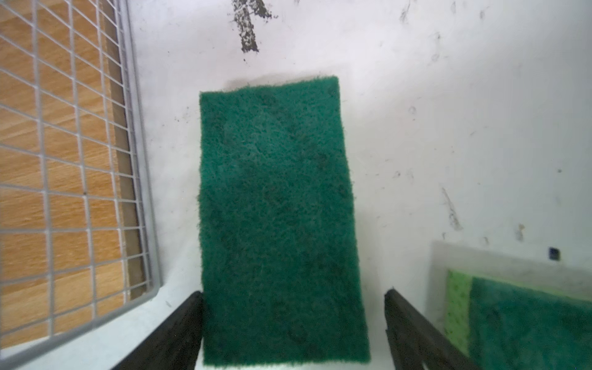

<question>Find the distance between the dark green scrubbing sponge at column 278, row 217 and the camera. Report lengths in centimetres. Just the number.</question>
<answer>9.1</answer>
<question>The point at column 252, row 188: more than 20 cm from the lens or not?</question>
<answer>no</answer>
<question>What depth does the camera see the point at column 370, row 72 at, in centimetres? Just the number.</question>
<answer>12.1</answer>
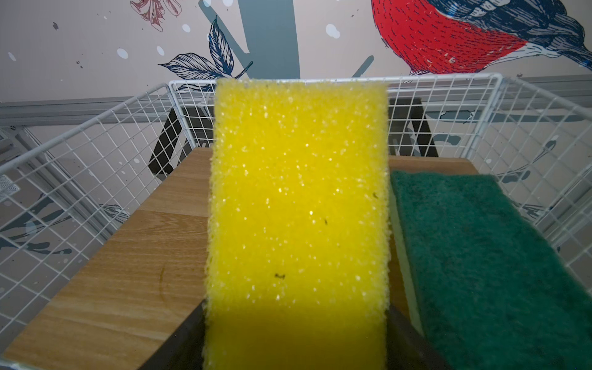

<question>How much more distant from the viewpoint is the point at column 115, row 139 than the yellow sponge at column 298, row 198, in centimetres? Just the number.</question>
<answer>39.7</answer>
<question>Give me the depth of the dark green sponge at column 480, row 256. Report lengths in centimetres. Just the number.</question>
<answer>10.6</answer>
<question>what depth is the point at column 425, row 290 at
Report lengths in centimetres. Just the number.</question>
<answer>9.8</answer>
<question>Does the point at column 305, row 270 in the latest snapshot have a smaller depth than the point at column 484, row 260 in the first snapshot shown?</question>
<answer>yes</answer>
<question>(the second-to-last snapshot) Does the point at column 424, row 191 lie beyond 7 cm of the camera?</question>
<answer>yes</answer>
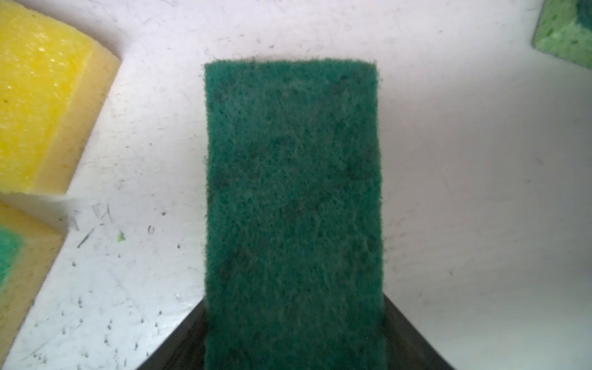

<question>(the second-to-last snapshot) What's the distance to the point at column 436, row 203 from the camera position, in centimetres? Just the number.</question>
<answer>13.4</answer>
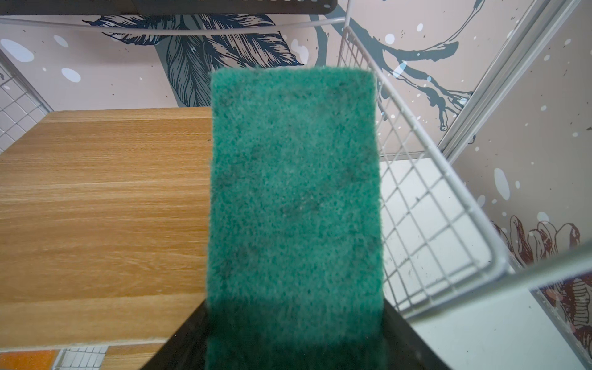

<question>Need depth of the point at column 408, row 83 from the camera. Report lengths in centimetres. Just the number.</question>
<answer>44.1</answer>
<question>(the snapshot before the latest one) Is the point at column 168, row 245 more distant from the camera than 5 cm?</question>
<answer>yes</answer>
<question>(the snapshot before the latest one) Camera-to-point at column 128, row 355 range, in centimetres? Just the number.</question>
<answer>9.7</answer>
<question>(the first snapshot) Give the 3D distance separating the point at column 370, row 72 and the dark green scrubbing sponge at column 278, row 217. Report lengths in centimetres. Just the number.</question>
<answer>9.5</answer>
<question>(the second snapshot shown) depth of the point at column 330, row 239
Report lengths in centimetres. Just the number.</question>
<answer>7.3</answer>
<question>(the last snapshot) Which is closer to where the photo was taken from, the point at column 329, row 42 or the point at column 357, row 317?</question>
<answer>point at column 357, row 317</answer>
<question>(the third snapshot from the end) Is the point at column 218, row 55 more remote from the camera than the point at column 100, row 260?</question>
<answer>yes</answer>
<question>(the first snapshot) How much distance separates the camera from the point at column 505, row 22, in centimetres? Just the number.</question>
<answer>12.1</answer>
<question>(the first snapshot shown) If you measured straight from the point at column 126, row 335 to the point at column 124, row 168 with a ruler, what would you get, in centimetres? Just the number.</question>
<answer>8.0</answer>
